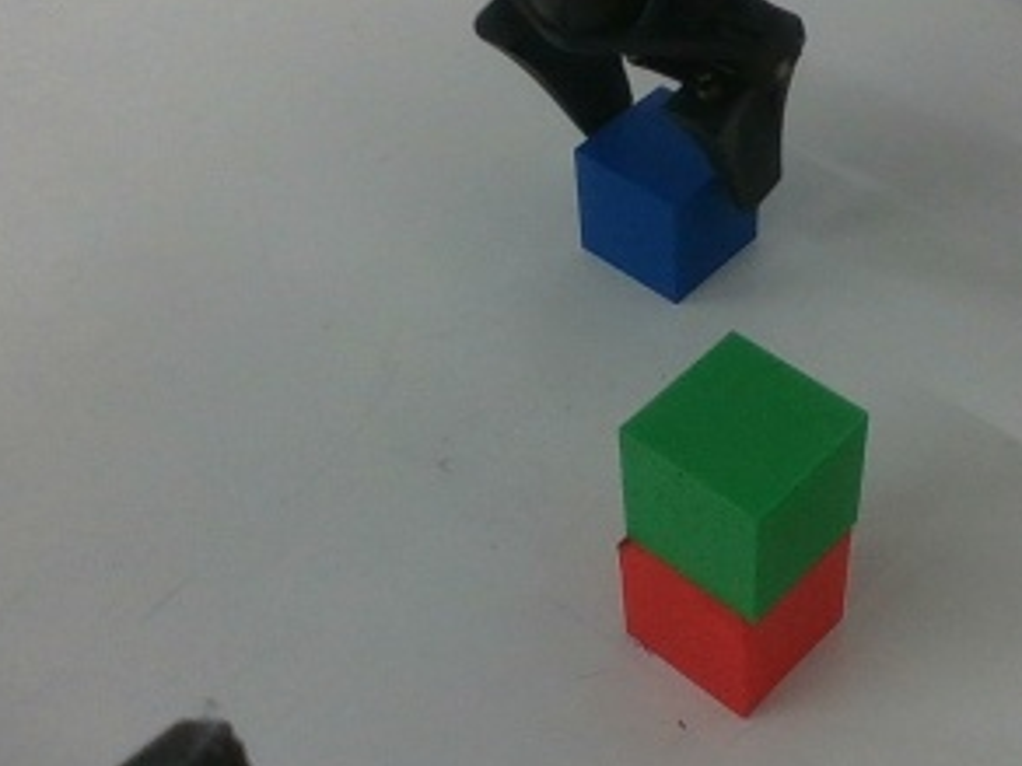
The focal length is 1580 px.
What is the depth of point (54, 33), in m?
0.705
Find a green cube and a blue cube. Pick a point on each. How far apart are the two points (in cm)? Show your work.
Green cube: at (743, 445), depth ~ 42.7 cm
Blue cube: at (666, 229), depth ~ 57.5 cm
Difference across the image ~ 7.9 cm
Depth difference = 57.5 - 42.7 = 14.8 cm
Total distance = sqrt(difference across the image**2 + depth difference**2) = sqrt(7.9**2 + 14.8**2) = 16.8 cm
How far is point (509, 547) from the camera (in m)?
0.530
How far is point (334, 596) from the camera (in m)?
0.520
